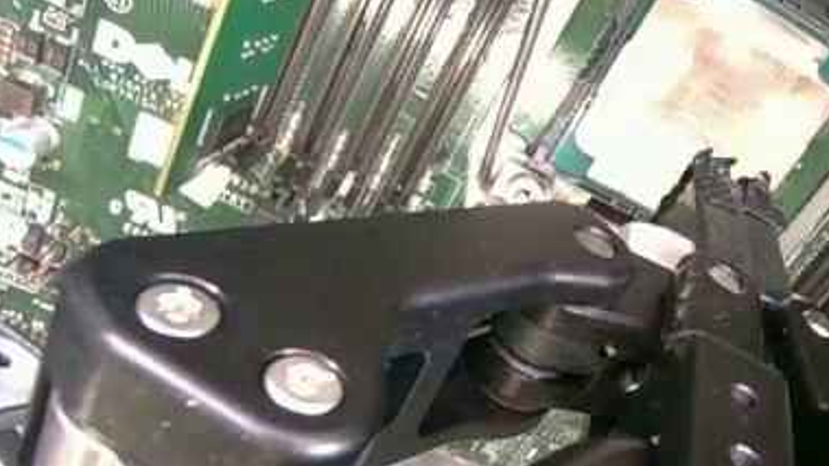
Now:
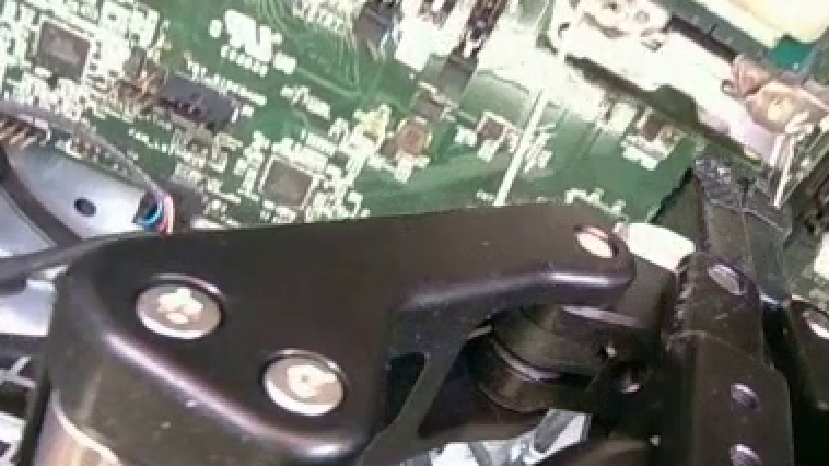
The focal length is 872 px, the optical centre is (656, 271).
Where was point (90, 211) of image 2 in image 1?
[5, 362]
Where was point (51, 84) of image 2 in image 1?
out of view
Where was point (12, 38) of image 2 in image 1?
out of view
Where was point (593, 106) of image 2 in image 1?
hidden
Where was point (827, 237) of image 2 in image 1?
hidden
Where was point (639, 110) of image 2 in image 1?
hidden
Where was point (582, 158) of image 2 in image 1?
hidden
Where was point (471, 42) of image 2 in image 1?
hidden
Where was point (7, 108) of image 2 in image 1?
out of view
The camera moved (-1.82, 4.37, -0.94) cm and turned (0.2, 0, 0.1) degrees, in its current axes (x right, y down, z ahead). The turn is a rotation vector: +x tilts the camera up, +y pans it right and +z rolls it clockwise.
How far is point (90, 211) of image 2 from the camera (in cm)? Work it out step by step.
Same point in image 1: (5, 362)
Lens distortion: too large to triangulate
Estimated depth ≈ 24.5 cm
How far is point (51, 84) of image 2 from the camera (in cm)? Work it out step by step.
Same point in image 1: out of view, so can't triangulate
Estimated depth ≈ 21.0 cm
